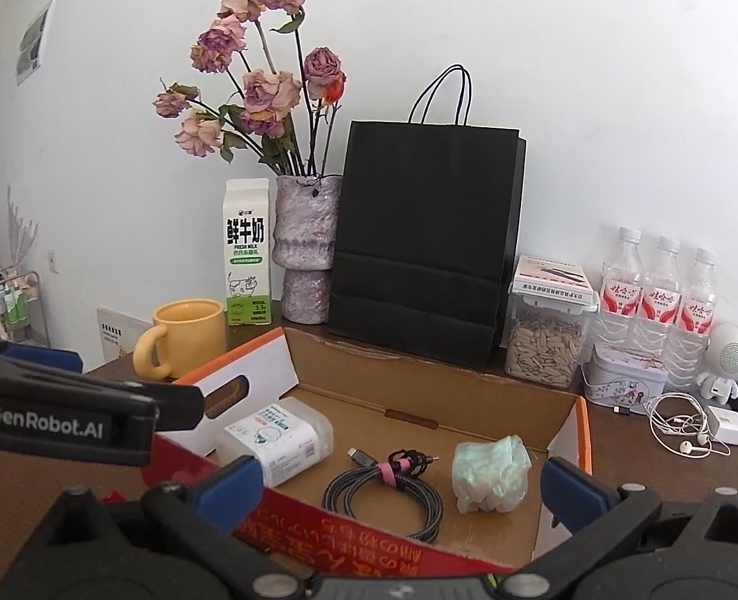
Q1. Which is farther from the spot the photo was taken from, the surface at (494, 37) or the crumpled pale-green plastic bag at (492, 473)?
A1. The surface at (494, 37).

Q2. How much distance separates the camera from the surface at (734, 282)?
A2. Around 47.2 centimetres.

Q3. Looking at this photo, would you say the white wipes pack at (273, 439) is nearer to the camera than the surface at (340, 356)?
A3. Yes.

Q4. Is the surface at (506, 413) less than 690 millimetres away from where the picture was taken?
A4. Yes.

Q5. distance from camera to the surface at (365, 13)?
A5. Around 64.5 centimetres.

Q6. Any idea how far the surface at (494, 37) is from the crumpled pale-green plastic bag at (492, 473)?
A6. Around 62.5 centimetres.

